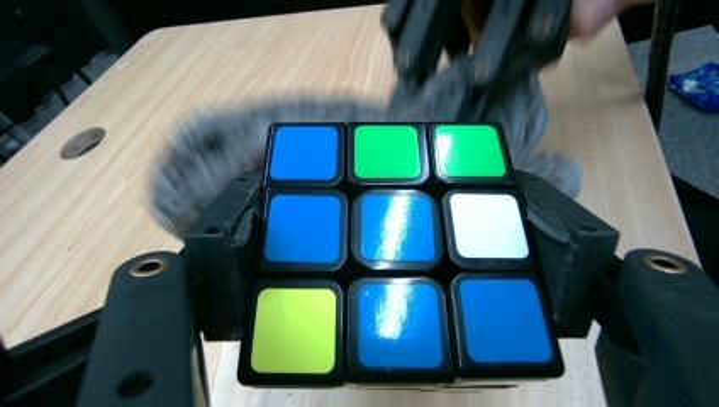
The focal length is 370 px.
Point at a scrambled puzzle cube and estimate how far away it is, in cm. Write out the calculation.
Location: (397, 299)
Edges: (261, 255), (536, 255)
Apparent span = 536 - 261 = 275 px
Physical span ≈ 6.0 cm
Distance from the camera = focal length · physical span / apparent span = 370 · 6.0 / 275 = 8.1 cm
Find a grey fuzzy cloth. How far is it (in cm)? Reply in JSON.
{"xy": [216, 148], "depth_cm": 9.3}
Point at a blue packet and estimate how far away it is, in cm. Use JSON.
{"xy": [696, 83], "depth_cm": 110.4}
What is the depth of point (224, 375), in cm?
20.2
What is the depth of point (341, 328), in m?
0.072
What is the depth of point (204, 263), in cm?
7.1
